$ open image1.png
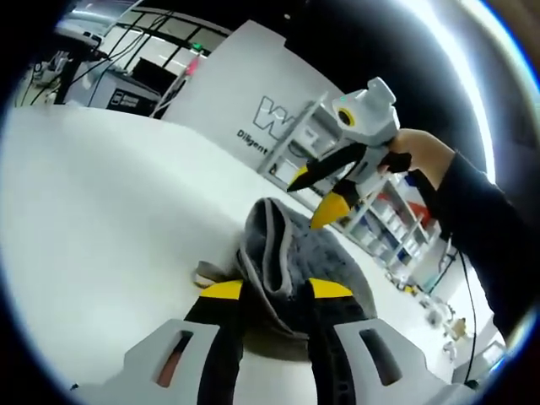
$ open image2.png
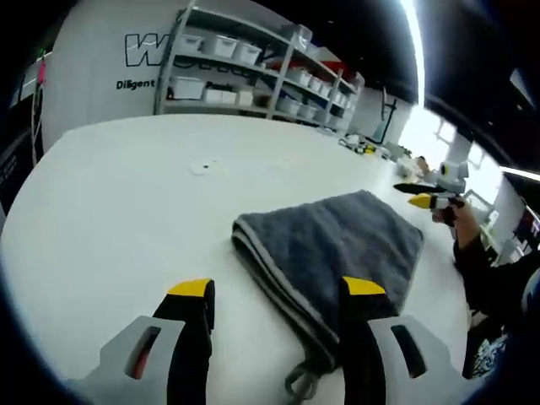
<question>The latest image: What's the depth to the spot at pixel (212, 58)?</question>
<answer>Roughly 1.350 meters</answer>
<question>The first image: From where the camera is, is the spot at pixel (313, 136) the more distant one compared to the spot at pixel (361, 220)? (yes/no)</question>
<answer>No</answer>
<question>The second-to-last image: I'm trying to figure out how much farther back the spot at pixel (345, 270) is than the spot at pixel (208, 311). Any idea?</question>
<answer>Roughly 0.088 meters</answer>
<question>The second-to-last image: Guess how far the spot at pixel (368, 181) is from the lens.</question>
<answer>Roughly 0.176 meters</answer>
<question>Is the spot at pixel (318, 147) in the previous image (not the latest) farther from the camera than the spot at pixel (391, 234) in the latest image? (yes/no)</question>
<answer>Yes</answer>
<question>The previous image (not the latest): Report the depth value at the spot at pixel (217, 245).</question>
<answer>Roughly 0.182 meters</answer>
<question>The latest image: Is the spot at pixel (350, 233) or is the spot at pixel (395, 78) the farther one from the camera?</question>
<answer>The spot at pixel (395, 78)</answer>
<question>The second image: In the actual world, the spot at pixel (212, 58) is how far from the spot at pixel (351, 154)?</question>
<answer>Roughly 1.708 meters</answer>
